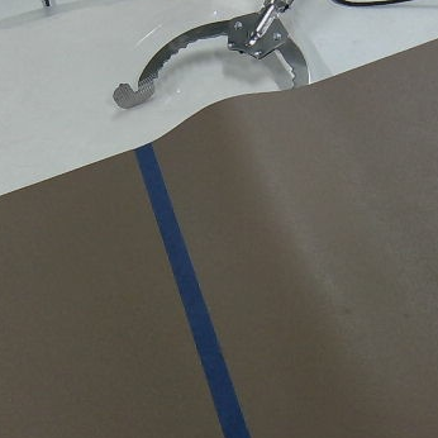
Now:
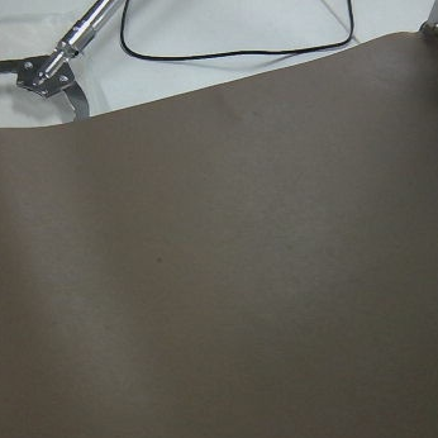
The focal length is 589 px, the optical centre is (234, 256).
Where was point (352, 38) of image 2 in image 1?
out of view
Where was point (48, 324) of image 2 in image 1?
[340, 312]
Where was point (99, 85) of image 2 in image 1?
[310, 40]
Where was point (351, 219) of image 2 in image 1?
out of view
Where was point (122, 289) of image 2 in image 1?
[416, 270]
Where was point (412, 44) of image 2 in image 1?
out of view
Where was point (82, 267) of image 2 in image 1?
[366, 246]
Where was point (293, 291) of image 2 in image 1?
out of view
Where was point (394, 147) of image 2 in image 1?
out of view
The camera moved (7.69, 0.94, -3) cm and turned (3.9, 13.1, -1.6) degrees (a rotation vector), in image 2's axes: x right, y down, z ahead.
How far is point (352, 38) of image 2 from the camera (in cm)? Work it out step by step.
Same point in image 1: out of view, so can't triangulate
Depth ≈ 61.1 cm
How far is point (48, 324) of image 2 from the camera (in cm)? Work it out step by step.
Same point in image 1: (340, 312)
Lens distortion: small
Without the rotation = (340, 312) rotated by (-3.9, -13.1, 1.6) degrees = (202, 353)
Shift in x = 202 - 48 = 154 px
Pixels from centre = 202 - 234 = -32 px
Depth = (focal length * move right - pixels from centre * move ahead) / shift = (589 * 7.69 - (-32) * (-3)) / 154 = (4529.41 - 96) / 154 = 4433.41 / 154 = 28.8 cm
